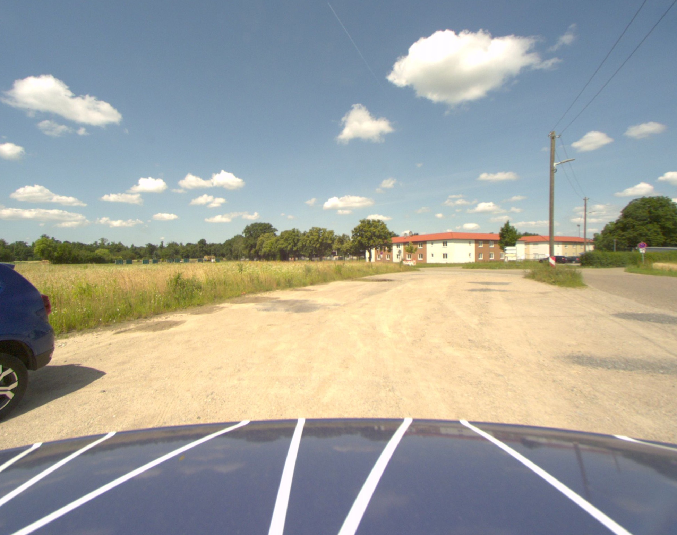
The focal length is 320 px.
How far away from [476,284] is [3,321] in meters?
18.6

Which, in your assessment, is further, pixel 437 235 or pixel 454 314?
pixel 437 235

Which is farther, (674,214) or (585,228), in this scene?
(674,214)

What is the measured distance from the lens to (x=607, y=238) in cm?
8841

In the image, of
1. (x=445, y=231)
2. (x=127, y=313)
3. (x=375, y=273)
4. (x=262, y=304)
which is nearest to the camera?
(x=127, y=313)

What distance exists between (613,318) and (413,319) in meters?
4.75

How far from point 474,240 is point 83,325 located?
7914cm

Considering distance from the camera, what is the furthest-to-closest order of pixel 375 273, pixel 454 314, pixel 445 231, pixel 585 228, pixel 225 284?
pixel 445 231 → pixel 585 228 → pixel 375 273 → pixel 225 284 → pixel 454 314

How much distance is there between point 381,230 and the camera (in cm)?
6357

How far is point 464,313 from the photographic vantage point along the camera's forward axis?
31.5 feet

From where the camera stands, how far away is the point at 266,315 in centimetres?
930

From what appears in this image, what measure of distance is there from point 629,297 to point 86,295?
17734mm

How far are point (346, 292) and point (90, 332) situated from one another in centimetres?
1071

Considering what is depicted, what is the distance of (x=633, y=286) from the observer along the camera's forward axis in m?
15.3

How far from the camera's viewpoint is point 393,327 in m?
7.70

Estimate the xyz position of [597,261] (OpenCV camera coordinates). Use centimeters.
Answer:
(3272, -85, 4491)

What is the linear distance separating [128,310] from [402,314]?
779 centimetres

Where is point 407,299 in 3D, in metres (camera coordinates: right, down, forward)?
(2.59, 1.23, 12.80)

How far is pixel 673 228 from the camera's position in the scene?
8098 cm

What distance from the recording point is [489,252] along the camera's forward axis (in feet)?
261

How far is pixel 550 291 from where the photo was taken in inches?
573

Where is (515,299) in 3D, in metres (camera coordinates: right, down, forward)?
(6.38, 1.14, 12.49)

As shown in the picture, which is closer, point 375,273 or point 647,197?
point 375,273
